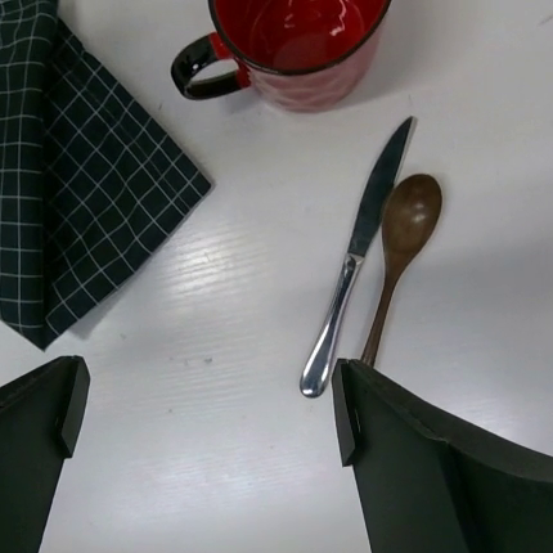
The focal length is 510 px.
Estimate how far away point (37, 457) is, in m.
0.120
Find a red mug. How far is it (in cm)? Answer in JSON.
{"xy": [302, 52], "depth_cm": 31.6}
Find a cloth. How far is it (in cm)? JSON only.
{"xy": [43, 208], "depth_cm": 33.7}
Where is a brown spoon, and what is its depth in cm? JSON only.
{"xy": [414, 202], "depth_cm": 29.7}
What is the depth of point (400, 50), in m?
0.306
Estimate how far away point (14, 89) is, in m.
0.326
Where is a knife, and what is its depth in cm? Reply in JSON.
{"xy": [383, 176], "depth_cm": 31.5}
